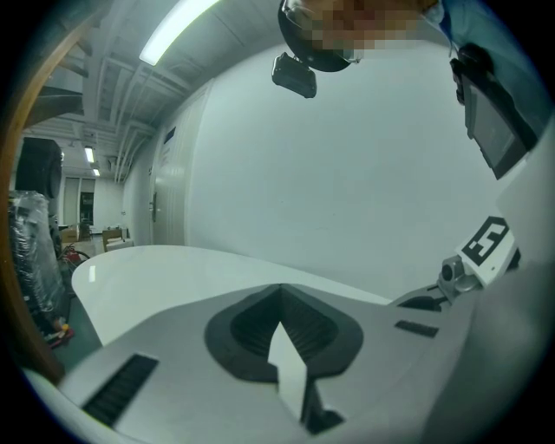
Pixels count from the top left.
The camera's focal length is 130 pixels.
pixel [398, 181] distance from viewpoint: 0.22 m.
